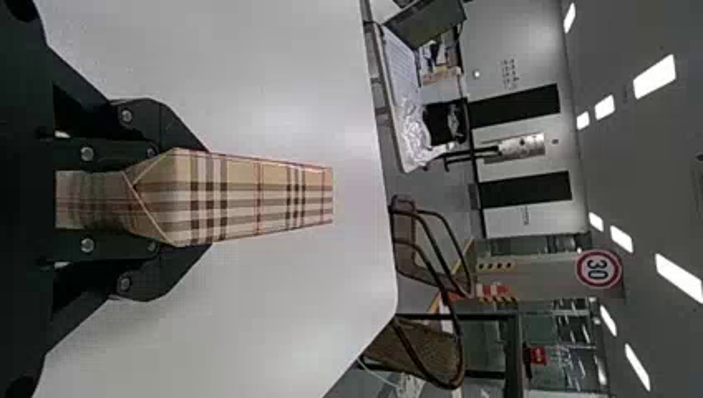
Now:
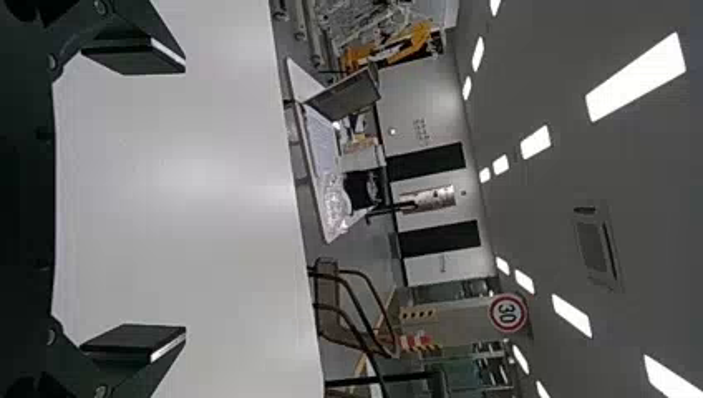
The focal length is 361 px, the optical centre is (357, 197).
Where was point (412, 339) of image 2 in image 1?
[488, 287]
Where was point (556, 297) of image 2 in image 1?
[660, 257]
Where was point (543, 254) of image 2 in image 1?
[648, 209]
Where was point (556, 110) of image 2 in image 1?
[690, 33]
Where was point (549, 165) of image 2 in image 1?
[669, 103]
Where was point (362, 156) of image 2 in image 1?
[443, 88]
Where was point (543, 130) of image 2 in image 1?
[665, 61]
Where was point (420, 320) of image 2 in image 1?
[497, 272]
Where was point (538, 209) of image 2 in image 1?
[647, 158]
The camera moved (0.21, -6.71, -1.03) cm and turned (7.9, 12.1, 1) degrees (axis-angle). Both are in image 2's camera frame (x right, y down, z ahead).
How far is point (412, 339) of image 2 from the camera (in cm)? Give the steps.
In image 1: (488, 287)
Lens distortion: small
Corrected for the turn = (488, 287) rotated by (-7.9, -12.1, -1) degrees = (412, 334)
Shift in y = 334 − 339 = -5 px, too small to triangulate
Depth ≈ 456.5 cm
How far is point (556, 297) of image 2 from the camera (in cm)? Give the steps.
In image 1: (660, 257)
Lens distortion: small
Corrected for the turn = (660, 257) rotated by (-7.9, -12.1, -1) degrees = (556, 294)
Shift in y = 294 − 297 = -3 px, too small to triangulate
Depth ≈ 527.4 cm
